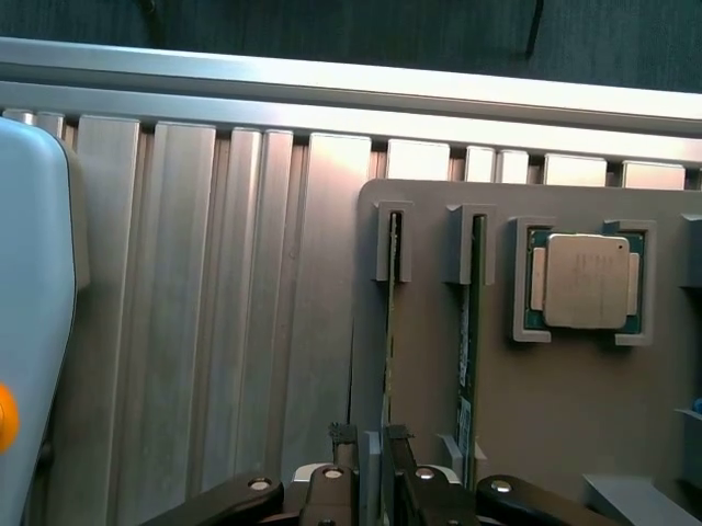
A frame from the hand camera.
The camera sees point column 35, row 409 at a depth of eighteen centimetres.
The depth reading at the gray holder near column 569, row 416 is twenty-one centimetres.
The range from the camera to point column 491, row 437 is twenty-one centimetres.
